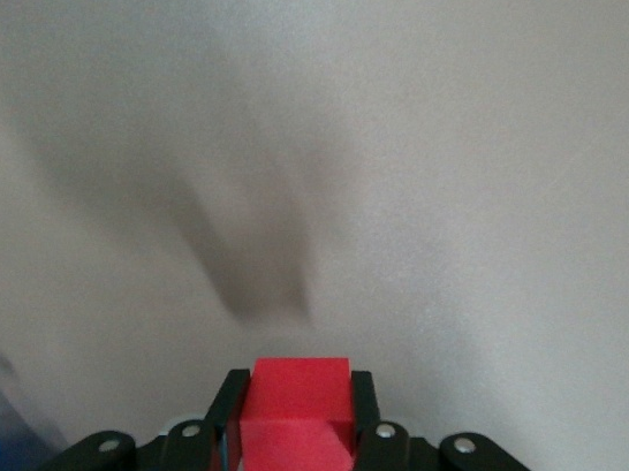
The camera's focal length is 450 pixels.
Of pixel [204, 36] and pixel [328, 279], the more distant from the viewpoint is pixel [328, 279].
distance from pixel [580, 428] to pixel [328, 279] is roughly 16.3 centimeters
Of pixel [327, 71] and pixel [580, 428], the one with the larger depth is pixel [580, 428].
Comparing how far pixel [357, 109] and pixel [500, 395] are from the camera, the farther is pixel [500, 395].
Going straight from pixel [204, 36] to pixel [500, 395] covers 22.0 centimeters.
